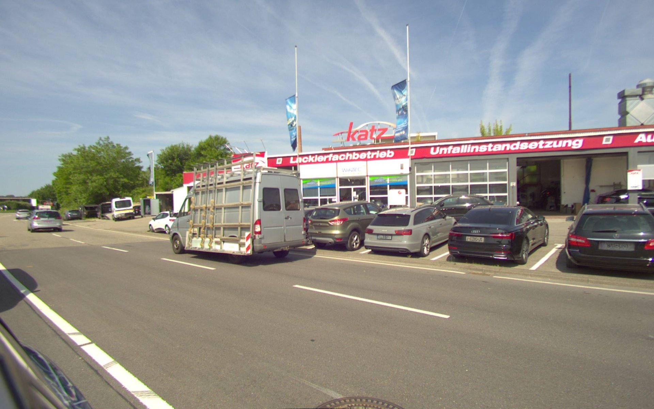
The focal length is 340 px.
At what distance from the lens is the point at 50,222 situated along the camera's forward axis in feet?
78.7

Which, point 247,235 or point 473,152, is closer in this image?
point 247,235

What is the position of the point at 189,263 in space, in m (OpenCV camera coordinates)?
(-3.84, 1.69, 9.88)

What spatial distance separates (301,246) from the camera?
341 inches

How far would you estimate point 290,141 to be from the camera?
25.2 meters

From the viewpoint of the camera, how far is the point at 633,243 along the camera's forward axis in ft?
22.9

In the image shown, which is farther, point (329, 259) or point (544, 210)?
point (544, 210)

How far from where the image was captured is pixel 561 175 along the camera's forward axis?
26.4 m

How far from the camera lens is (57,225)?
2422cm

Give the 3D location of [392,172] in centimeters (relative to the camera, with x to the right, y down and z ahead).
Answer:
(453, -193, 2178)

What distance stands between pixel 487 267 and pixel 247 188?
6428 millimetres

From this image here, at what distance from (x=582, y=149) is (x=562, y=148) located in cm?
96

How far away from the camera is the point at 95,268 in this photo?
9158mm

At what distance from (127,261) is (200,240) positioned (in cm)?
218

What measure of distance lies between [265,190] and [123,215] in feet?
117

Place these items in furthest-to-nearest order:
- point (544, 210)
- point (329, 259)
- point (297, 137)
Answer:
point (544, 210) > point (297, 137) > point (329, 259)

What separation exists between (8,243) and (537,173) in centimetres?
4186

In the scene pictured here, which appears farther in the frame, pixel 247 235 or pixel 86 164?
pixel 86 164

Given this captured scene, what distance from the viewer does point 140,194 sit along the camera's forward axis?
56069 mm

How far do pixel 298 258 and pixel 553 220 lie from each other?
52.4 ft

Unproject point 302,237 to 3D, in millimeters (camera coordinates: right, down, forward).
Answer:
(-506, 851, 8688)

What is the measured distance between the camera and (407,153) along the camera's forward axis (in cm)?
2146

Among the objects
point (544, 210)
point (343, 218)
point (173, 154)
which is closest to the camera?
point (343, 218)
